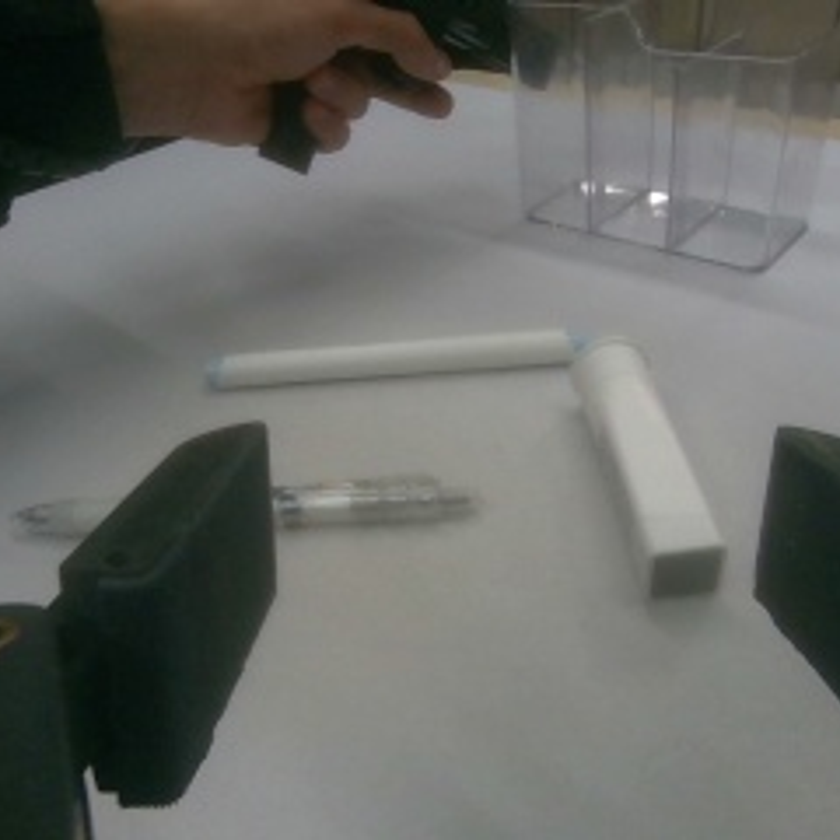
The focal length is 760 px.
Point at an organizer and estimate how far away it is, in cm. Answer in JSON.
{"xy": [673, 89], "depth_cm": 30.0}
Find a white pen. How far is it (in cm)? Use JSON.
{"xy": [400, 498], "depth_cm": 24.0}
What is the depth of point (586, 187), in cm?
35.5
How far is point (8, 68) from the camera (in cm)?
27.3
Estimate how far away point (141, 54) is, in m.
0.30
